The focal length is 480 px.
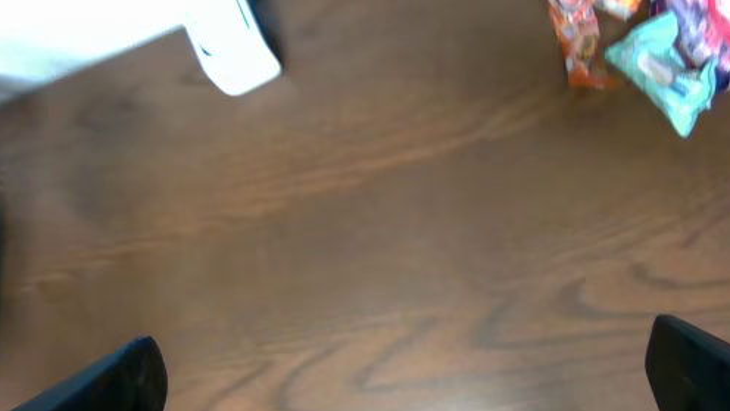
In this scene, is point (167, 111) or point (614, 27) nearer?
point (614, 27)

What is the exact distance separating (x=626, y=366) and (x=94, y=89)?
2.710ft

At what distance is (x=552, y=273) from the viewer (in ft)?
1.594

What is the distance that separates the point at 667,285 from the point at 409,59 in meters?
0.391

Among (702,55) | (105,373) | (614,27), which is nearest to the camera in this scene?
(105,373)

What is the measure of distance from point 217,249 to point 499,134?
37.9cm

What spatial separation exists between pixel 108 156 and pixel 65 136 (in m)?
0.102

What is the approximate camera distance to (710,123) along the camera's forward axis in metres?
0.476

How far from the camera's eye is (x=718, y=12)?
1.464 feet

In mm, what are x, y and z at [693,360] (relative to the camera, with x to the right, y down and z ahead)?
(56, 26, 78)

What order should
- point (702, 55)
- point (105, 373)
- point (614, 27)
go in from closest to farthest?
point (105, 373)
point (702, 55)
point (614, 27)

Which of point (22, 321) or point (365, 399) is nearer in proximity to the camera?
point (365, 399)

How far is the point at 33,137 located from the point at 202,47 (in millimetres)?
370

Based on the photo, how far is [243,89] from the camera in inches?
26.30

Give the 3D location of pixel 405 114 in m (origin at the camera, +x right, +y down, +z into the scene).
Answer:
(0.051, -0.114, 0.591)

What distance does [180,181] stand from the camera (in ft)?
2.199

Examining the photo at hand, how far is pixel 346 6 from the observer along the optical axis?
0.665 m

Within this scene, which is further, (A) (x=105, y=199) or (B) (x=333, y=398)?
(A) (x=105, y=199)

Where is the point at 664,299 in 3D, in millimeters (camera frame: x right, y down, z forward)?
(291, 92, 446)

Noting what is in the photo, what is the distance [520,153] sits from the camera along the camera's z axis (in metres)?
0.531

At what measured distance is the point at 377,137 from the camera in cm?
59.4

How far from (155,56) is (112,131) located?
0.436ft

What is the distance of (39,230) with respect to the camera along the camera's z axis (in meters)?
0.726
